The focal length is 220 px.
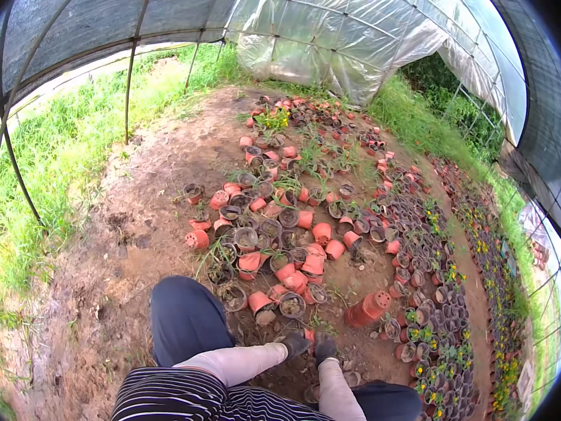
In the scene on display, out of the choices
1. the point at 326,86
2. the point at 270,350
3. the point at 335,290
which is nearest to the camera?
the point at 270,350

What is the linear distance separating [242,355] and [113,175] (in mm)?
1360

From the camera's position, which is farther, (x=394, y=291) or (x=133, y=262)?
(x=394, y=291)

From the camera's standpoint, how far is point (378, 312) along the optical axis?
67.3cm

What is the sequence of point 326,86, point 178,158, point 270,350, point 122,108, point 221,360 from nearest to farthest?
point 221,360, point 270,350, point 178,158, point 122,108, point 326,86

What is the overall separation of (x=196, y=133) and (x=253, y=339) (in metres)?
1.44

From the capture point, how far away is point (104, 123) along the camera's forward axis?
1.27m

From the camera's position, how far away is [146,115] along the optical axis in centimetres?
152.2

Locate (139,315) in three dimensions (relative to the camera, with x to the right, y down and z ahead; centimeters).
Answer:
(-55.2, 41.4, 64.4)

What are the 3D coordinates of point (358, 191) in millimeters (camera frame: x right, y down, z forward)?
(555, -138, 1472)

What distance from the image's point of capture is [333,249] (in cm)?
100.4

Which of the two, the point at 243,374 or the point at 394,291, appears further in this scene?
the point at 394,291

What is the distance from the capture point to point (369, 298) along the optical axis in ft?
2.28

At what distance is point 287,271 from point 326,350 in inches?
15.31

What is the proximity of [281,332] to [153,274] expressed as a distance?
0.58 meters

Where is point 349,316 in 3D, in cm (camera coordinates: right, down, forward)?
(29.9, 44.6, 80.8)

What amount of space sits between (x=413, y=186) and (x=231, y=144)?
1579mm

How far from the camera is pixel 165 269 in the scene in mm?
808

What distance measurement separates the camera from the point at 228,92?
2230mm

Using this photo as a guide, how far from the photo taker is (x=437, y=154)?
252.2 centimetres

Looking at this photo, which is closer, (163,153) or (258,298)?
(258,298)

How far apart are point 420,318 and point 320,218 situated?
2.653 feet

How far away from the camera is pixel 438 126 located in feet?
8.11
